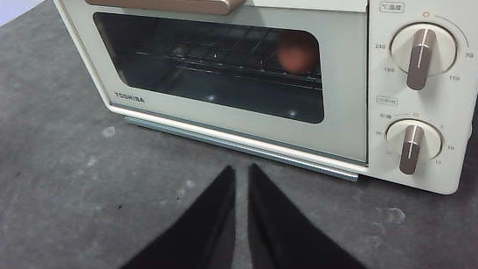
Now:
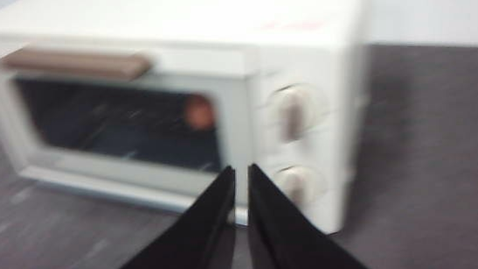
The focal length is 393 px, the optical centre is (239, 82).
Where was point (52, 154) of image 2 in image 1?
[138, 92]
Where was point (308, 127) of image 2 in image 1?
[434, 73]
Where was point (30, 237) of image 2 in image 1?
[119, 171]
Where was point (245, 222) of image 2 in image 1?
[339, 174]
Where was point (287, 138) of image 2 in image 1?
[408, 85]
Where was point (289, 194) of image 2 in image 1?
[402, 148]
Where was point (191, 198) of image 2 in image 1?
[281, 144]
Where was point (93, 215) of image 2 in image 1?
[178, 154]
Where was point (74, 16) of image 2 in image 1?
out of view
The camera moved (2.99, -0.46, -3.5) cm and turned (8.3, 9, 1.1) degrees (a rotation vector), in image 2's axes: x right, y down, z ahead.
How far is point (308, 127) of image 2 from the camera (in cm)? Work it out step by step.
In image 1: (434, 73)
Lens distortion: small
With the camera's turn undone = (434, 73) rotated by (-8.3, -9, -1.1) degrees = (363, 126)
Parallax in x = 363 - 308 = 55 px
Pixels from centre = 363 - 239 = 124 px
Depth = (focal length · move right - pixels from centre · move ahead) / parallax = (393 · 2.99 - 124 · (-3.5)) / 55 = (1175.07 - (-434)) / 55 = 1609.07 / 55 = 29.3 cm
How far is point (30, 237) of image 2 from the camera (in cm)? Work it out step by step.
In image 1: (119, 171)
Lens distortion: small
With the camera's turn undone = (119, 171) rotated by (-8.3, -9, -1.1) degrees = (42, 245)
Parallax in x = 42 - 30 = 12 px
Pixels from centre = 42 - 239 = -197 px
Depth = (focal length · move right - pixels from centre · move ahead) / parallax = (393 · 2.99 - (-197) · (-3.5)) / 12 = (1175.07 - 689.5) / 12 = 485.57 / 12 = 40.5 cm
